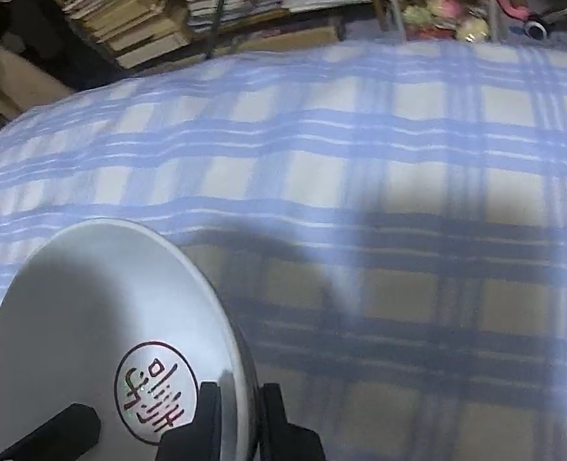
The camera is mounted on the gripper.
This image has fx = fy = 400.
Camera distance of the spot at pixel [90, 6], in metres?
0.770 m

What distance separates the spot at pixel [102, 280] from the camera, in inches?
5.5 in

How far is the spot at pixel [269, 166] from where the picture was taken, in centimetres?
21.5 cm

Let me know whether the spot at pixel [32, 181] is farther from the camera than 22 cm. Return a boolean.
true

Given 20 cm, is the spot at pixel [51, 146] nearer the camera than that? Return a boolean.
false

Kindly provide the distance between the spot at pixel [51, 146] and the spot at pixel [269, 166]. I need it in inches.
9.2 in

